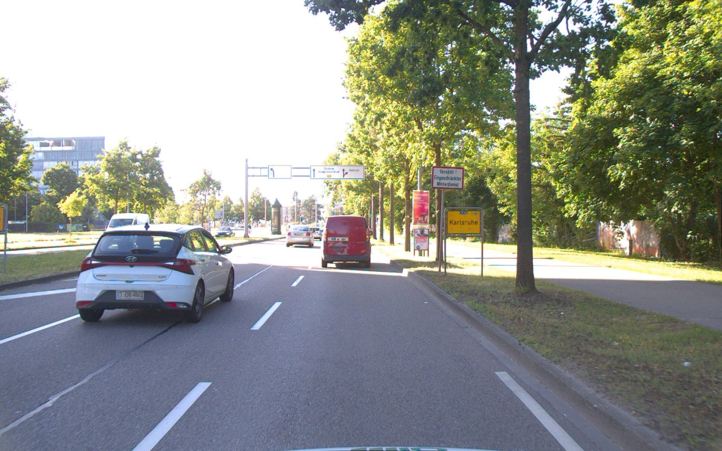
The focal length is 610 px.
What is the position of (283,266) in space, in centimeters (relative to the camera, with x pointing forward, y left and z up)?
(2136, 295, -150)

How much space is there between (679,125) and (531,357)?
17398 millimetres

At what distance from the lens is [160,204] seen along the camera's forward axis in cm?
7231

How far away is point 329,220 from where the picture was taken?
67.5ft

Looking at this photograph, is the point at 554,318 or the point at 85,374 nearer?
the point at 85,374

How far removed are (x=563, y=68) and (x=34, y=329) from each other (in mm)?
10025

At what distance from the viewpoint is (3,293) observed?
1248cm

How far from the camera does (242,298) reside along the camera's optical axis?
1217 centimetres

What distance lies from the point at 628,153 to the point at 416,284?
9794 mm

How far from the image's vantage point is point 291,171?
55.6 metres

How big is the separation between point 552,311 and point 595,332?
171 centimetres

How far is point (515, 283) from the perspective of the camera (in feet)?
46.0

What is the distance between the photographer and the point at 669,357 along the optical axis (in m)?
6.27

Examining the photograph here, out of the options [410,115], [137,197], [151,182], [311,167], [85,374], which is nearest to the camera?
[85,374]

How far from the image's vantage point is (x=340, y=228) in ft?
67.1

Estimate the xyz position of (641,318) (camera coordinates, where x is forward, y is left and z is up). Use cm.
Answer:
(877, -397, -133)

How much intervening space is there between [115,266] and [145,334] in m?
1.01

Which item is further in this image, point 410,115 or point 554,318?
point 410,115

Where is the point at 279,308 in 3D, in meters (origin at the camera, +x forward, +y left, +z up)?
(10.94, 1.58, -1.49)

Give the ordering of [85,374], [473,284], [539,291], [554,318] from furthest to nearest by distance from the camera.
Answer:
[473,284] → [539,291] → [554,318] → [85,374]

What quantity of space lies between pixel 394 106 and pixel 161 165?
5804cm

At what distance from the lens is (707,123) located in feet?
62.5

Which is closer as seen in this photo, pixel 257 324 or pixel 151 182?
pixel 257 324
